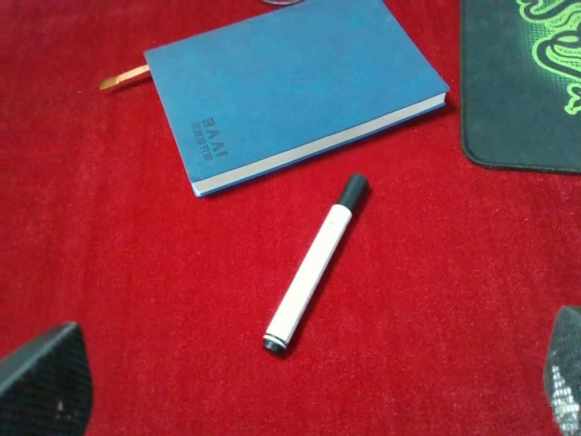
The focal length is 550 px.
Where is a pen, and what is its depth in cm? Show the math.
Position in the image: (318, 263)
Edges: (304, 257), (326, 268)
Size in the image = √((326 - 304)² + (268 - 257)²) = 25 px
Physical size ≈ 1.7 cm
Depth = focal length × physical size / size in the image = 550 × 1.7 / 25 = 37.4 cm
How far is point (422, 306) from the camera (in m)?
0.379
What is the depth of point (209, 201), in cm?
44.0
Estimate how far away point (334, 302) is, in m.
0.385
